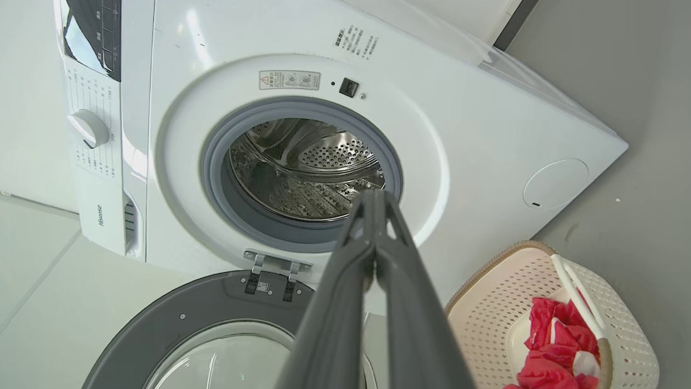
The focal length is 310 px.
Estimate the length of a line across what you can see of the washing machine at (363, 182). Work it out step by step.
Physical size ≈ 90.0 cm
Edges: (76, 184), (591, 181)
Size in the image = √((591 − 76)² + (184 − 181)²) = 515 px
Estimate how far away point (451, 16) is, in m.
0.91
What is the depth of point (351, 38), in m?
0.37
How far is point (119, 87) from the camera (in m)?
0.41
